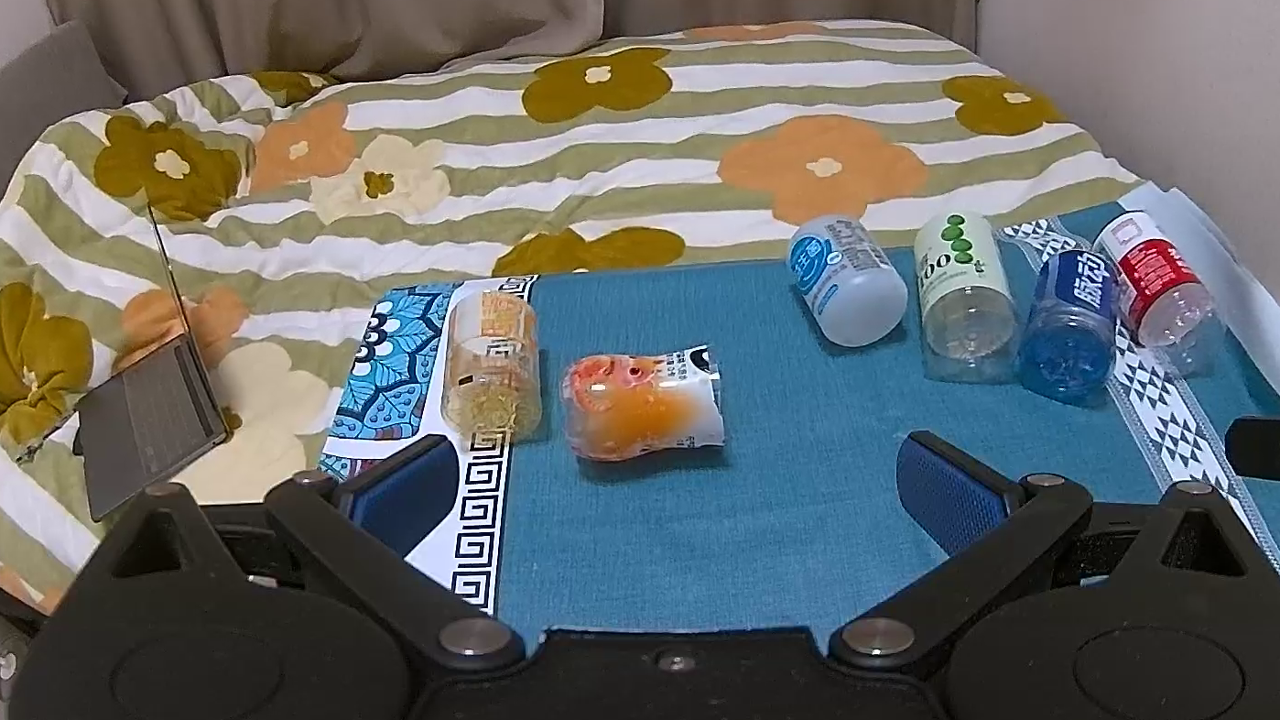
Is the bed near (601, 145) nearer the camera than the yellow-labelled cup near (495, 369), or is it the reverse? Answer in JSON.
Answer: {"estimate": "yellow-labelled cup"}
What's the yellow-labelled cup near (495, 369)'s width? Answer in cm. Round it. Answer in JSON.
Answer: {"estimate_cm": 6}
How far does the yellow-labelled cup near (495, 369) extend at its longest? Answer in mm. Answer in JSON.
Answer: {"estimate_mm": 93}
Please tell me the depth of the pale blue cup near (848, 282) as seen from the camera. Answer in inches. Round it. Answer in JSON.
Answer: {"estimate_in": 16}
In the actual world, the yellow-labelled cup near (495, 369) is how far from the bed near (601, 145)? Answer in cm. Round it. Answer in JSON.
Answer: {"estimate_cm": 70}
